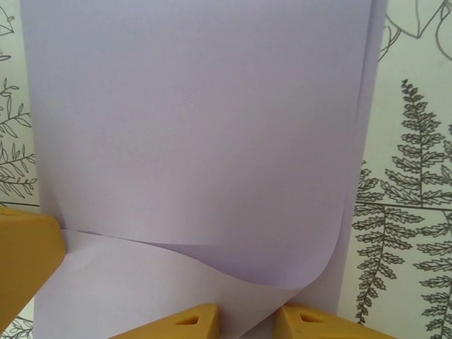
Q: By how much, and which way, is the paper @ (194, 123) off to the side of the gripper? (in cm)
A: left by 1.5
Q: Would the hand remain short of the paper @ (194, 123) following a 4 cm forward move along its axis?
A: no
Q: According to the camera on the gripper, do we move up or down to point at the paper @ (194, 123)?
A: up
